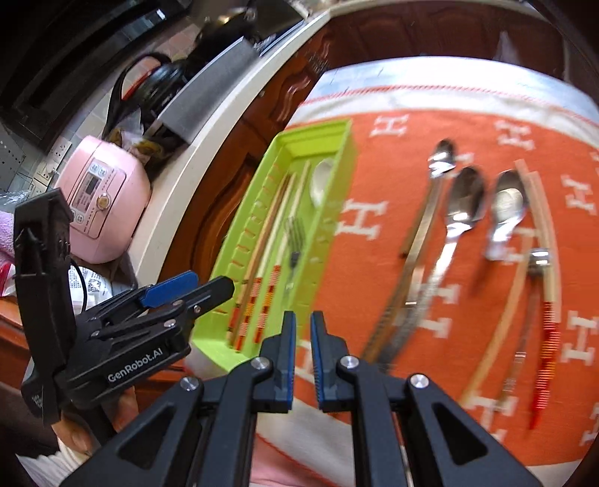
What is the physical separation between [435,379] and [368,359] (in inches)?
2.38

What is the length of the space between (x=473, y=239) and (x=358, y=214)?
4.83 inches

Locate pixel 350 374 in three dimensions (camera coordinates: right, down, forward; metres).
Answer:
(0.018, 0.041, 0.073)

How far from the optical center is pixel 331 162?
241 mm

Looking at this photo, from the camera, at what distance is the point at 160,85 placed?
1.169 feet

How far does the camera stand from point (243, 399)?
0.06 meters

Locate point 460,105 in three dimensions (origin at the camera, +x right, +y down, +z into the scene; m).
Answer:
(0.220, -0.211, 0.203)

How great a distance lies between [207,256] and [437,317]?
0.39 meters

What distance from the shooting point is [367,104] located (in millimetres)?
292

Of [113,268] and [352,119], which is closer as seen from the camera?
[352,119]

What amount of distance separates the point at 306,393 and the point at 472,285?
178 mm

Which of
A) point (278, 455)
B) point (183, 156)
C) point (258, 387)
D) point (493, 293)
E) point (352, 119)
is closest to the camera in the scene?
point (258, 387)

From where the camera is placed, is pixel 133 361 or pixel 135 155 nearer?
pixel 133 361

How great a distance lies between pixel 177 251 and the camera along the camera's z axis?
1.157 feet

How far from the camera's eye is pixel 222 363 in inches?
7.99

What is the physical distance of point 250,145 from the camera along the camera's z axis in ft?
1.44

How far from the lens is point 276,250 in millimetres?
273

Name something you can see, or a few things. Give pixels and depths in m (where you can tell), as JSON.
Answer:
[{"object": "pink rice cooker", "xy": [100, 198]}, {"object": "orange cloth", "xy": [374, 281], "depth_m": 0.201}]
